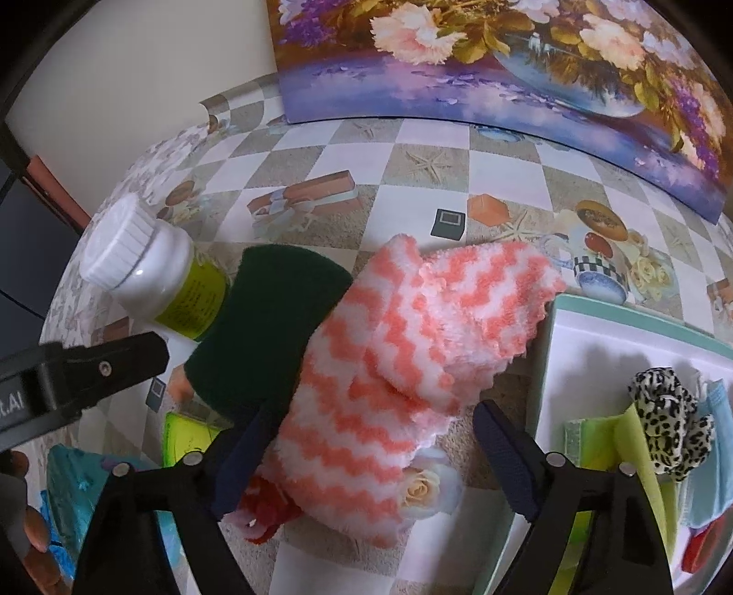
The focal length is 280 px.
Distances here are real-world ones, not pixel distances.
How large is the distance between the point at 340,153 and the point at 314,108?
93mm

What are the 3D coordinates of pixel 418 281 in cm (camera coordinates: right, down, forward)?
(2.1, -1.8, 12.1)

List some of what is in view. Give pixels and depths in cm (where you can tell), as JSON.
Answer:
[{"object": "dark green sponge", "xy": [270, 330], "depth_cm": 13.3}, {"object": "white tray", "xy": [545, 366], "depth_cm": 10.1}, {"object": "pink-and-white cloth", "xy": [403, 366], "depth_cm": 12.0}, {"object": "desk", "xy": [412, 137], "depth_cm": 21.5}, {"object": "red hair tie", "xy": [261, 508]}]

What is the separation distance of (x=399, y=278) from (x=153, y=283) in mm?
116

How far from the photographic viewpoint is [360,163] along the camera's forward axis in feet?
0.689

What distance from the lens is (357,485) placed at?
0.330 feet

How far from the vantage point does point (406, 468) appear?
0.125 metres

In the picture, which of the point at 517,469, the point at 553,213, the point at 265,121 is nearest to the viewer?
the point at 517,469

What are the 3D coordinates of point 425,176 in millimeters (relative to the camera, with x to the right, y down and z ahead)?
(41, -111, 192)

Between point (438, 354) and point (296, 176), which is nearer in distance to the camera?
point (438, 354)

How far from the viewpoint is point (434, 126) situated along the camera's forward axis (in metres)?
0.220

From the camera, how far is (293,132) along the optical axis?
25.5cm

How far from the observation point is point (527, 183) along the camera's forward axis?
0.178m

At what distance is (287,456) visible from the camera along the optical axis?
0.092 meters

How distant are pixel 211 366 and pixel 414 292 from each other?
11.0cm

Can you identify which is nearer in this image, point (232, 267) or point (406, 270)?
point (406, 270)

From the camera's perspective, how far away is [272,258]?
14.8 centimetres

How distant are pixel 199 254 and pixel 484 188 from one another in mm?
196
